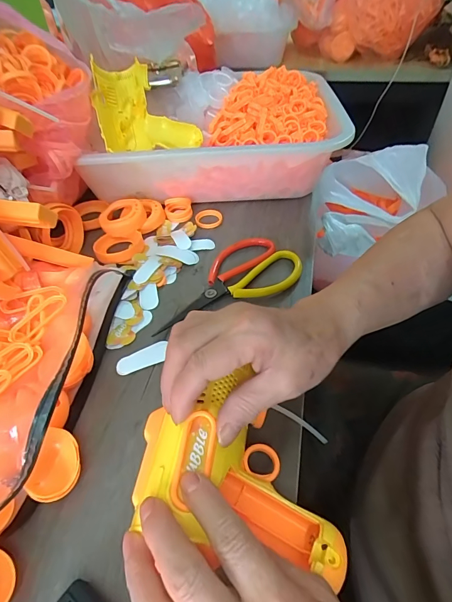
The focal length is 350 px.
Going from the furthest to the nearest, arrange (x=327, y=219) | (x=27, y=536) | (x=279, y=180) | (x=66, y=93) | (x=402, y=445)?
(x=327, y=219), (x=279, y=180), (x=66, y=93), (x=402, y=445), (x=27, y=536)

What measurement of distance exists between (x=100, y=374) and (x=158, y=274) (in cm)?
12.5

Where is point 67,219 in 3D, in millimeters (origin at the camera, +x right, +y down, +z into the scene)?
(-187, -97, 416)

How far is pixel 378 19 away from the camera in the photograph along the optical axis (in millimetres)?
782

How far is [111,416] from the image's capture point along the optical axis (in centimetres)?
28.5

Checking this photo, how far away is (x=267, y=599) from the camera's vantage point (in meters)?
0.145

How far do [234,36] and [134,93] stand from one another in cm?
45.5

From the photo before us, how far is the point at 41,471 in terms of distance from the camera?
0.240 m

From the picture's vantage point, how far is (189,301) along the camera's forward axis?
366 millimetres

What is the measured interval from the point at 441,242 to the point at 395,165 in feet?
0.993

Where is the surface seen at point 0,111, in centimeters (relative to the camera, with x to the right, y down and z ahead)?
(-20.3, -17.1, 31.7)

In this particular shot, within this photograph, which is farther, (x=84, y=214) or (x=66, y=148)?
(x=84, y=214)

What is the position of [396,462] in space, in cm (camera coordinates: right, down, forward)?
(13.7, 13.0, 28.4)

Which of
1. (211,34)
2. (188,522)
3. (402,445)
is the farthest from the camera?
(211,34)

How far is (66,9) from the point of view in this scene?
50.4cm

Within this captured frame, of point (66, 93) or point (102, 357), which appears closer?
point (102, 357)

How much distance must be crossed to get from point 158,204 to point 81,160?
0.101 metres

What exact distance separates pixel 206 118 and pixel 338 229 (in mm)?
252

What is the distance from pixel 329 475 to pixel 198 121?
19.69 inches

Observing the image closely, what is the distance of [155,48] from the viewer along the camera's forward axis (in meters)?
0.561

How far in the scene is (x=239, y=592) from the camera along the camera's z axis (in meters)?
0.151

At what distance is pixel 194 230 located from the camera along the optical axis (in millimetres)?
433

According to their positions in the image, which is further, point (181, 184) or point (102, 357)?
point (181, 184)
